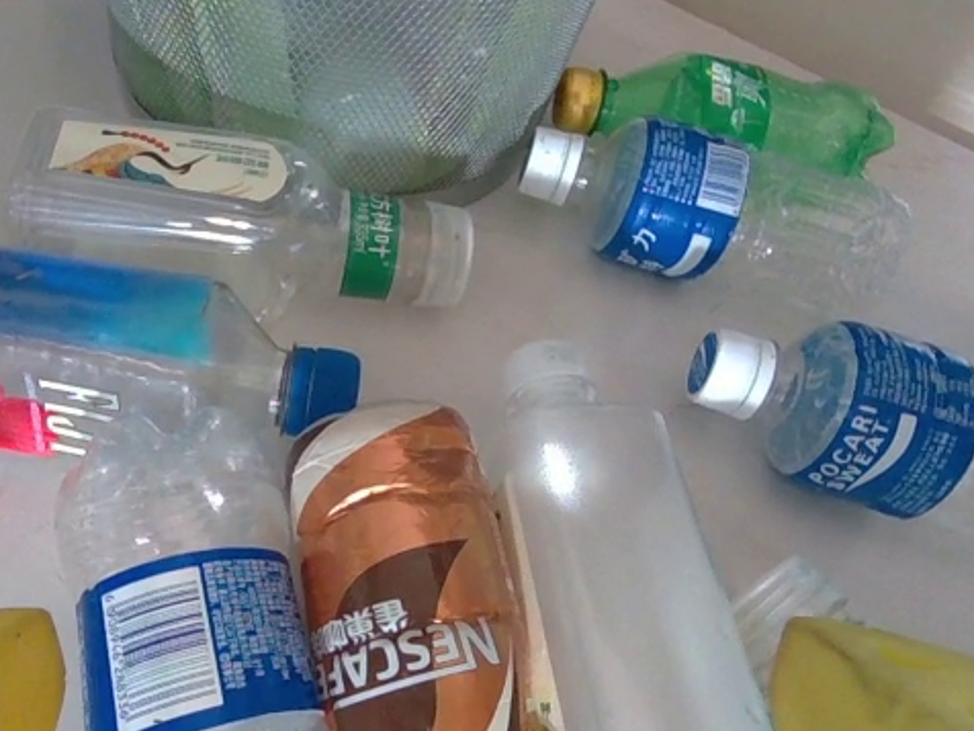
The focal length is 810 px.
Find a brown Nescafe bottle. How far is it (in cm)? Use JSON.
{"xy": [416, 623], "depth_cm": 19.6}
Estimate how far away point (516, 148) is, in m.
0.374
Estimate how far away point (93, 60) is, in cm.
39.2
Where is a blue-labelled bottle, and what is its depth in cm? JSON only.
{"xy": [878, 418], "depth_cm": 26.9}
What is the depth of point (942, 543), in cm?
30.9
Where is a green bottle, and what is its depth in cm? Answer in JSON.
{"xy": [829, 125], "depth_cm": 37.6}
